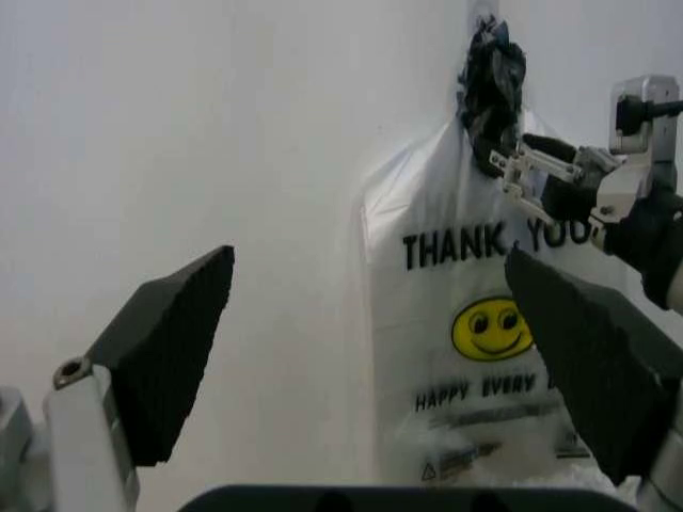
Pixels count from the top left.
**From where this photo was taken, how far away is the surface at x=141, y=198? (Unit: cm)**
37.1

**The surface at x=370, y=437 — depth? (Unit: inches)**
16.8

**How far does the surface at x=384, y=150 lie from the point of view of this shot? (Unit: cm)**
40.8

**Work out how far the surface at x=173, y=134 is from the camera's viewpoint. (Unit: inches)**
14.5

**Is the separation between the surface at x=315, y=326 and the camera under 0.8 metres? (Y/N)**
Y

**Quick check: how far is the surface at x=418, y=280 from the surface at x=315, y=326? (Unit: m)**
0.130

